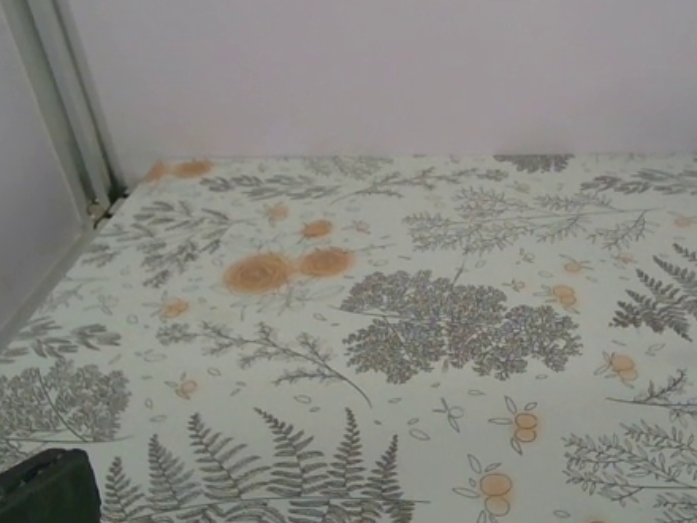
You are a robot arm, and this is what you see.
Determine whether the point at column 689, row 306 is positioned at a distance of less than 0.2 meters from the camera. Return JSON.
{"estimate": false}
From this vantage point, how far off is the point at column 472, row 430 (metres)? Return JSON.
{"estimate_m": 0.301}
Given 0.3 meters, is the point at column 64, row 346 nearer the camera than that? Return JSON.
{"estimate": false}
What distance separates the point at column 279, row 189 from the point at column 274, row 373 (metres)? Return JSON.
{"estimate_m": 0.187}
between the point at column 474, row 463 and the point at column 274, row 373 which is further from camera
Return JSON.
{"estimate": "point at column 274, row 373"}
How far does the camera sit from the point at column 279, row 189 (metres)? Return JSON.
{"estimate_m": 0.498}
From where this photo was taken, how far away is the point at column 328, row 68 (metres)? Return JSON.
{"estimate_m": 0.495}
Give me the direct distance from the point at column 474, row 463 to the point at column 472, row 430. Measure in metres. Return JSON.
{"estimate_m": 0.017}
